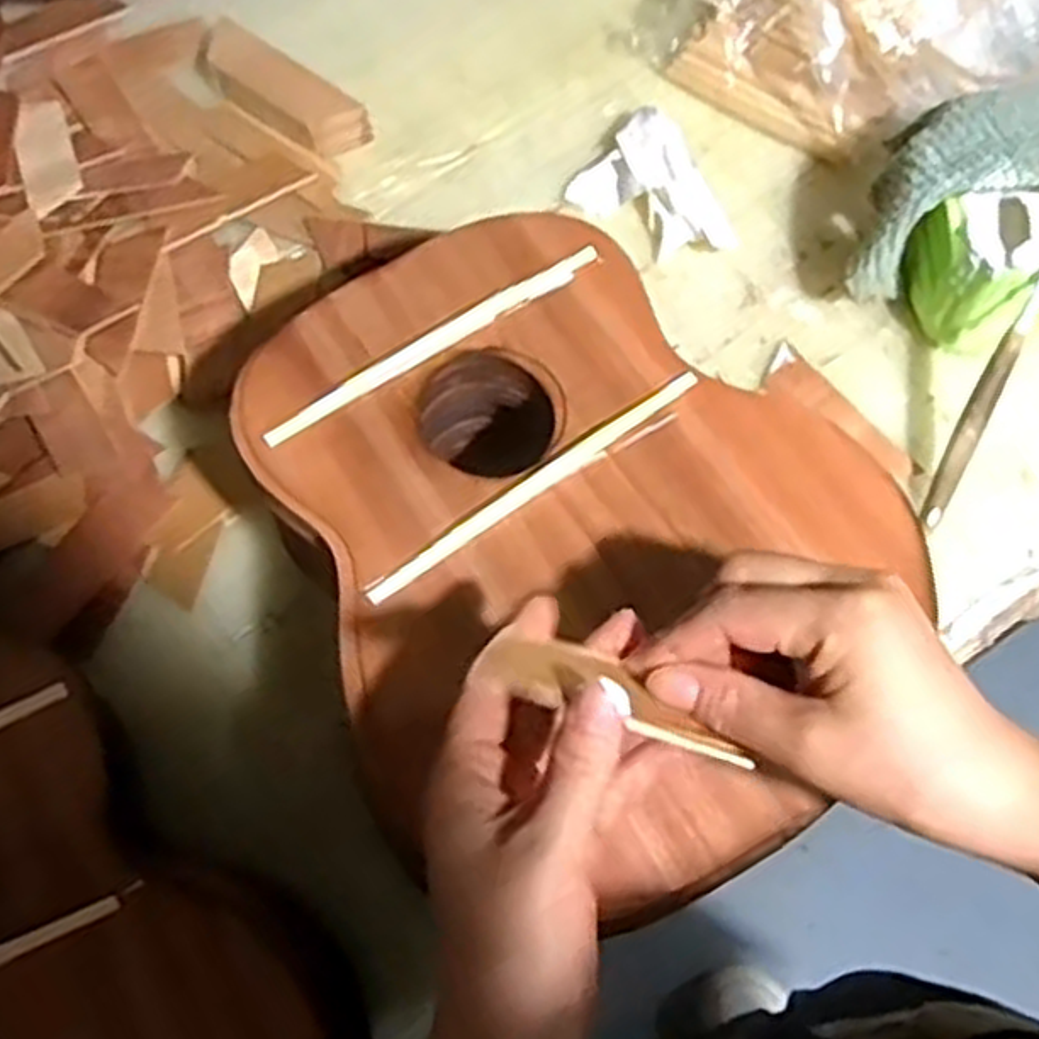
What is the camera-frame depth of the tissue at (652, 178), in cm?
66.2
